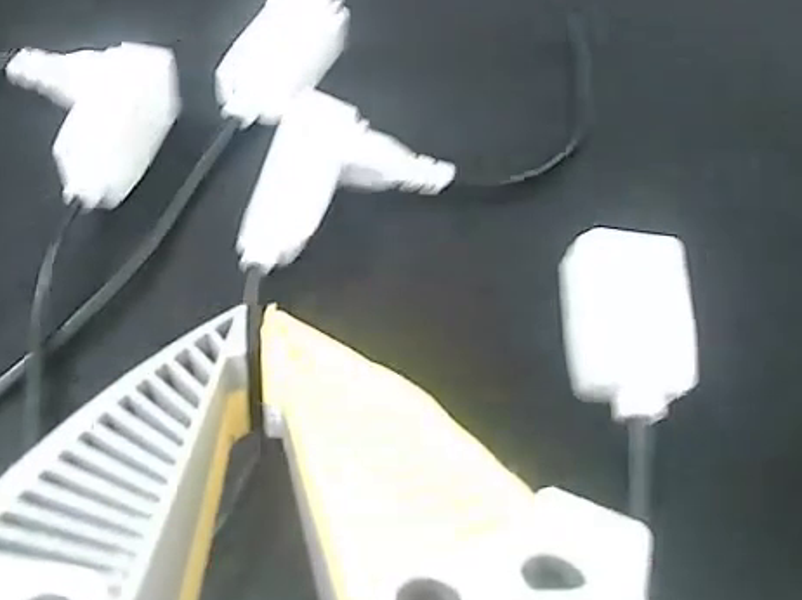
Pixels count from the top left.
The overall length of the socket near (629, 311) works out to 5.8 centimetres.
